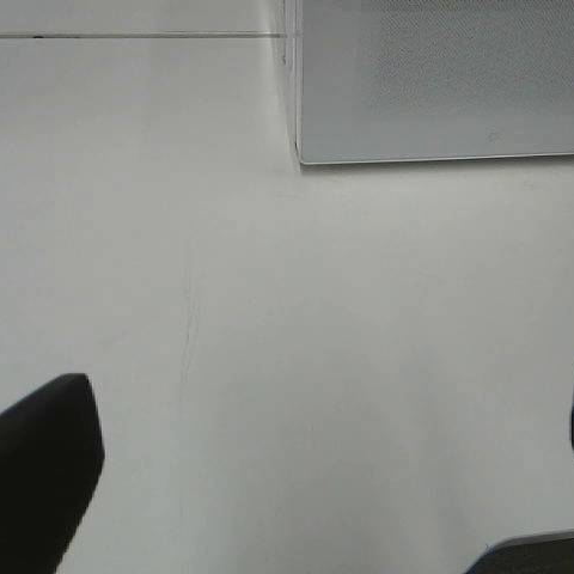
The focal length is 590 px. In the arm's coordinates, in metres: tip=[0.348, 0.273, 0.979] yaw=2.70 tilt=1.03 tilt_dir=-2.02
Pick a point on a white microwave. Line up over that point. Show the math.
White microwave: pixel (498, 72)
Spot straight below the gripper: below the picture
Gap right in the picture: about 0.132 m
Gap up in the picture: about 0.357 m
Picture right, in the arm's axes = (cos(yaw), sin(yaw)) = (cos(2.70), sin(2.70)) = (-0.904, 0.427)
Picture up, in the arm's axes = (-sin(yaw), cos(yaw)) = (-0.427, -0.904)
Move = gap right * picture right + gap up * picture up = 0.132 * (-0.904, 0.427) + 0.357 * (-0.427, -0.904) = (-0.272, -0.266) m
Target = tip + move = (0.348, 0.273) + (-0.272, -0.266) = (0.076, 0.007) m
Distance to move = sqrt((-0.272)^2 + (-0.266)^2) = 0.380 m
Lined up to begin with (within 0.02 m)? 0.380 >= 0.02, so no
